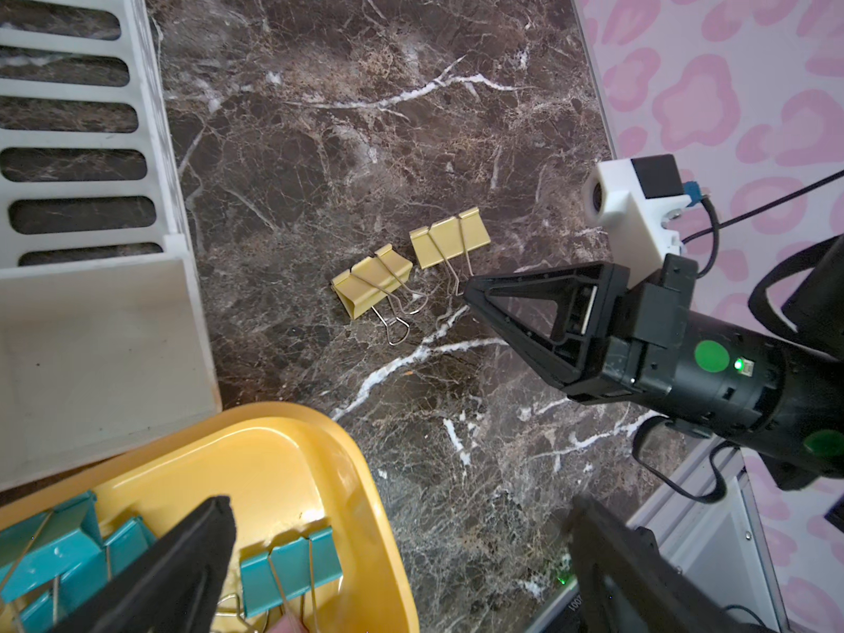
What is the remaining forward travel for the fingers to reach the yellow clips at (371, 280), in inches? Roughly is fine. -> 6in
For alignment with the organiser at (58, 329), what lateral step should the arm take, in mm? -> 162mm to the left
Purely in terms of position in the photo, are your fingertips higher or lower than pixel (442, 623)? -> higher
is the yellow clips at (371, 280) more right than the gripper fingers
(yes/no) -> no
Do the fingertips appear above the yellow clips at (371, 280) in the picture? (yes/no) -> no
